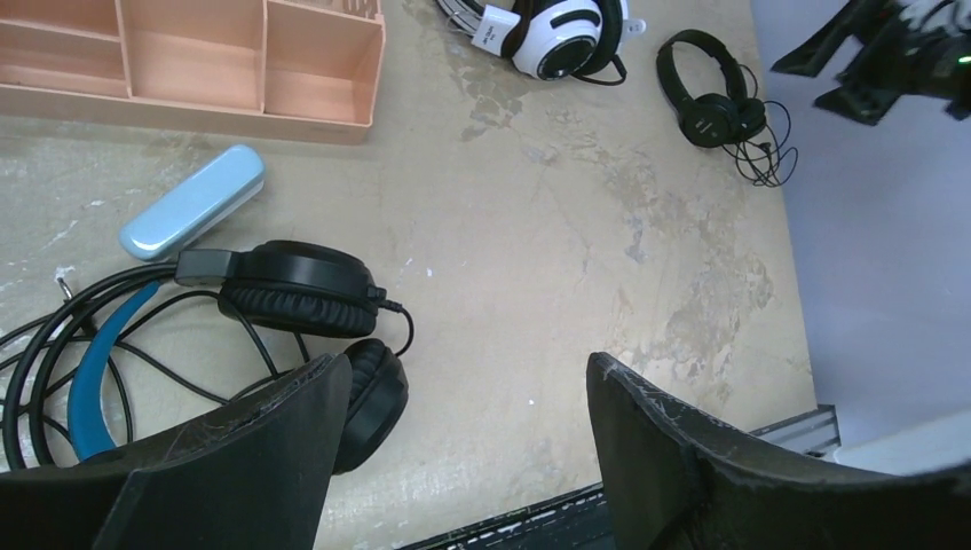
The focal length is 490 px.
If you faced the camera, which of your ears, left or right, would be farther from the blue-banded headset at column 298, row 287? left
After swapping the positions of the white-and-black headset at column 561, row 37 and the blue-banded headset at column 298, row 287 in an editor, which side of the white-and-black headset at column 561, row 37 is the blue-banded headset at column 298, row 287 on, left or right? right
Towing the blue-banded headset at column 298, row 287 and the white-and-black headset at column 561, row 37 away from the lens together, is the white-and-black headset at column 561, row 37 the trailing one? no
